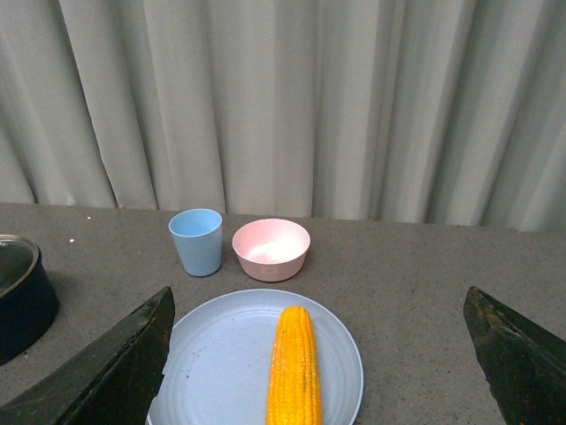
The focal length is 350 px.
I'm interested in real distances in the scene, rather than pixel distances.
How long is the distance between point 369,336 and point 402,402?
88 millimetres

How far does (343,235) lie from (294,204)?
11.2 cm

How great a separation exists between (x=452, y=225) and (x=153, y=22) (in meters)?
0.613

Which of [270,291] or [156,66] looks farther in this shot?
[156,66]

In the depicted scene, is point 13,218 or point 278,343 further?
point 13,218

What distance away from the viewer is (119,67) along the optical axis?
1.877ft

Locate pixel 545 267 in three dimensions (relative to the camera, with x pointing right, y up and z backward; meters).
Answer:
(0.414, -0.081, -0.551)

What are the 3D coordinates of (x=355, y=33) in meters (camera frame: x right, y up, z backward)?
(0.108, 0.274, -0.522)

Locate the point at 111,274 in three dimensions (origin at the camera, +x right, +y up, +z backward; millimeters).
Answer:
(-269, -90, -549)

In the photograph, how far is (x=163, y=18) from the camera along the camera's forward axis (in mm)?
514

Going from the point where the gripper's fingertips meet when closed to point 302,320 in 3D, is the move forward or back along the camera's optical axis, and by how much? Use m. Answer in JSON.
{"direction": "forward", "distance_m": 0.306}

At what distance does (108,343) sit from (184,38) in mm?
559

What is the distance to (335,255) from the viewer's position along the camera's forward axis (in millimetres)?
586

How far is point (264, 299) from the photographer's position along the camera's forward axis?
464mm

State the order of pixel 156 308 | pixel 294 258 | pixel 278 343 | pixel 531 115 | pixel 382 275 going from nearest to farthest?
pixel 156 308 < pixel 278 343 < pixel 294 258 < pixel 382 275 < pixel 531 115

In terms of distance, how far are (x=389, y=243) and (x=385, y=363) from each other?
0.251m

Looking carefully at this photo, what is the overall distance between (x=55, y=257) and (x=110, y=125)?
24.3 cm

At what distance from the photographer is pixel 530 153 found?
0.605 meters

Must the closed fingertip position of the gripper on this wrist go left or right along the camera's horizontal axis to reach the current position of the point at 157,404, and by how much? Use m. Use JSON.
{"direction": "left", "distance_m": 0.133}

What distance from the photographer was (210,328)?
43.6 centimetres

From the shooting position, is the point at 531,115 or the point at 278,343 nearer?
the point at 278,343

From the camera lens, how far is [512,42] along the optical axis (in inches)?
20.09

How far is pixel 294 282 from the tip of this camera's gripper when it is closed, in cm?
43.6

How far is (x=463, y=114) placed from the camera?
598mm

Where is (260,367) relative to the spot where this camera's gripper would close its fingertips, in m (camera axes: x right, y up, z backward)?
(-0.034, -0.147, -0.297)

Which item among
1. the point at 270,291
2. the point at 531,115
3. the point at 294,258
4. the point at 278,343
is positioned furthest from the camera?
the point at 531,115

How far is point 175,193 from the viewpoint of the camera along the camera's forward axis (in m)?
0.690
